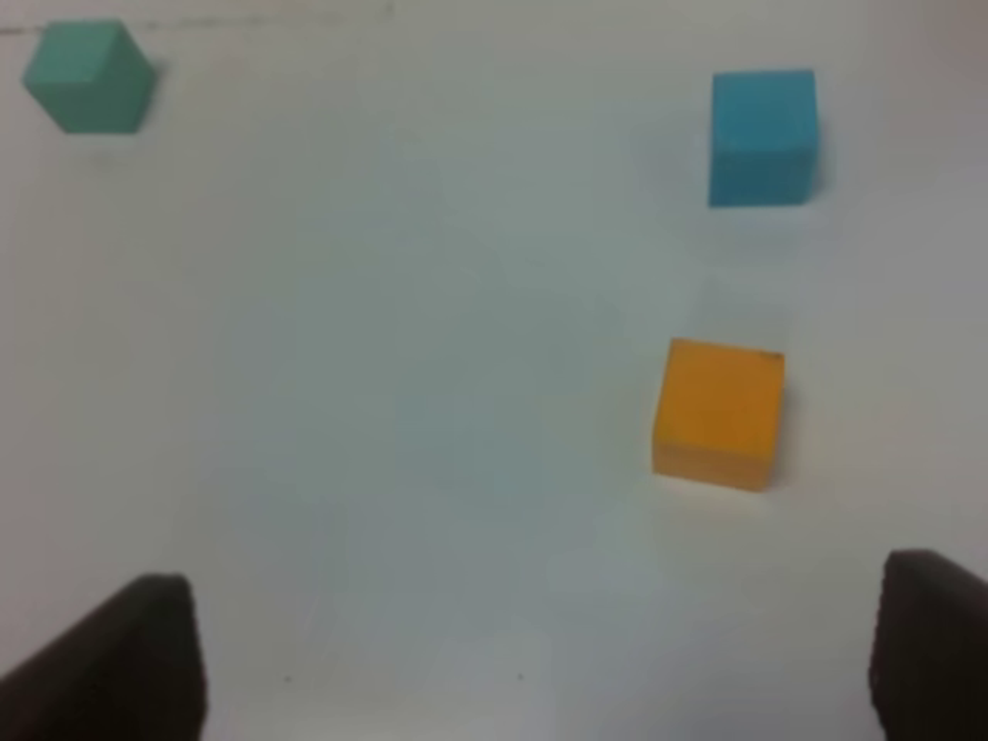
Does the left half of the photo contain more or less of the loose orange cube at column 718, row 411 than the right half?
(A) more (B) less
(B) less
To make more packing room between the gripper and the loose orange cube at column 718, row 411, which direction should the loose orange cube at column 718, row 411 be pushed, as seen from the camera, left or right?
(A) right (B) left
(A) right
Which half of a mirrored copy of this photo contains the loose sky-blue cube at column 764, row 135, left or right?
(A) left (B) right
(A) left
